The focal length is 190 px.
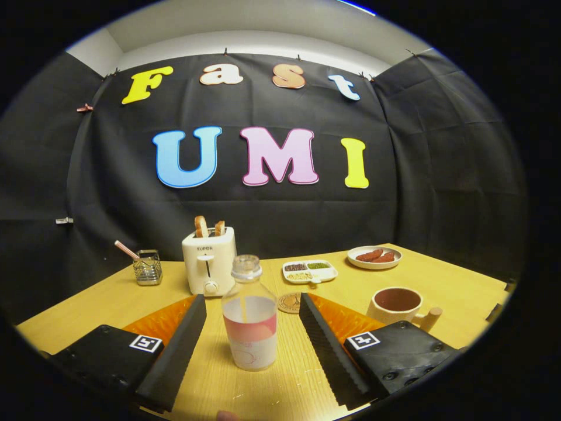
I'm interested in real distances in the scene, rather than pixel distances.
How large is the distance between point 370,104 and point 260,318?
4.766 ft

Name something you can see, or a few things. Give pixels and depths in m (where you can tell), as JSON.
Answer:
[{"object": "cream cup", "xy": [397, 306]}, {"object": "round coaster", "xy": [289, 303], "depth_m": 0.375}, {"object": "clear bottle", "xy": [249, 319]}, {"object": "divided snack tray", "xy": [310, 272], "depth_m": 0.530}, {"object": "white toaster", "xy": [209, 261], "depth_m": 0.390}, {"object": "wooden table", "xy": [109, 304], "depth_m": 0.262}]

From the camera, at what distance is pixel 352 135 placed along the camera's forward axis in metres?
0.946

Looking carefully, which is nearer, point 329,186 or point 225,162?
point 225,162

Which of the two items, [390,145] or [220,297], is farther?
[390,145]

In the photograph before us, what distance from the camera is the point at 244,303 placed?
164 mm

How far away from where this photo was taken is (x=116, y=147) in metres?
0.593

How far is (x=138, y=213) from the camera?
63.6 cm

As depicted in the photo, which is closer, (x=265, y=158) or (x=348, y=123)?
(x=265, y=158)

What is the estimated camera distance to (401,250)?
67.6 cm

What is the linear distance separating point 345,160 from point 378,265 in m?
0.629

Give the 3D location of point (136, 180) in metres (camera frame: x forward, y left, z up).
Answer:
(0.631, 0.597, 0.156)

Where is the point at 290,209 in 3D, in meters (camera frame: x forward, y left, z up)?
(0.819, -0.042, 0.007)

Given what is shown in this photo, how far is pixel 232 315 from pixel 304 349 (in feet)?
0.560

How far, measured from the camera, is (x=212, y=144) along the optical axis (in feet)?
2.382

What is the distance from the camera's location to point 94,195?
56.3 centimetres

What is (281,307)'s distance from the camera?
1.186 ft

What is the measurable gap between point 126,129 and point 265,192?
766 mm
